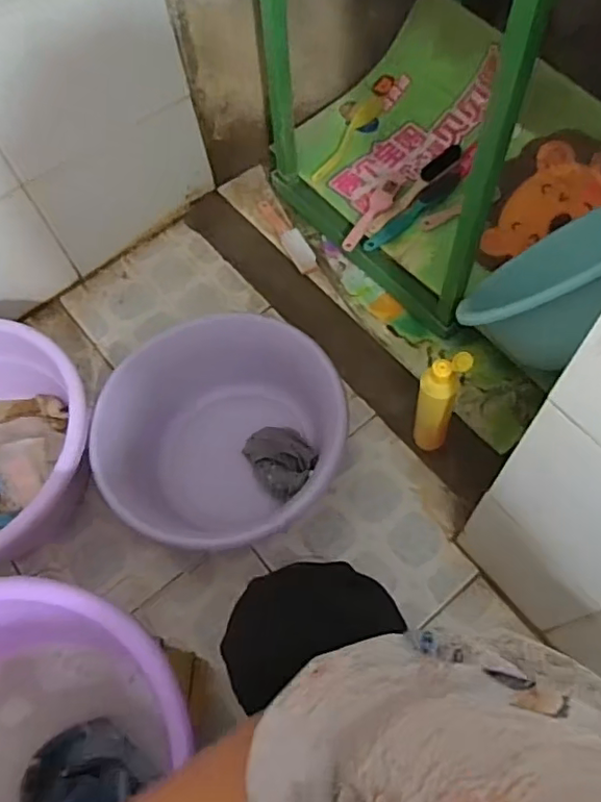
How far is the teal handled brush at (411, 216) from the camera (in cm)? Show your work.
Edge pixels: (367, 251), (460, 174)
Actual size parallel to the image plane ≈ 22.8 cm
Apparent size = √((460 - 367)² + (251 - 174)²) = 121 px
Focal length ≈ 610 px
Depth = focal length · actual size / apparent size = 610 · 22.8 / 121 = 114.9 cm
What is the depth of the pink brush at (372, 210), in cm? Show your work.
Edge pixels: (392, 180), (347, 252)
Actual size parallel to the image plane ≈ 16.0 cm
Apparent size = √((392 - 347)² + (252 - 180)²) = 85 px
Depth = focal length · actual size / apparent size = 610 · 16.0 / 85 = 114.8 cm
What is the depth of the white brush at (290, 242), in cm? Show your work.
Edge pixels: (263, 201), (313, 272)
Actual size parallel to the image plane ≈ 17.1 cm
Apparent size = √((313 - 263)² + (272 - 201)²) = 87 px
Depth = focal length · actual size / apparent size = 610 · 17.1 / 87 = 119.9 cm
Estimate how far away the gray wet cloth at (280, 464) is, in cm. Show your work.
Edge pixels: (253, 432), (305, 484)
Actual size parallel to the image plane ≈ 11.6 cm
Apparent size = √((305 - 253)² + (484 - 432)²) = 74 px
Depth = focal length · actual size / apparent size = 610 · 11.6 / 74 = 95.6 cm
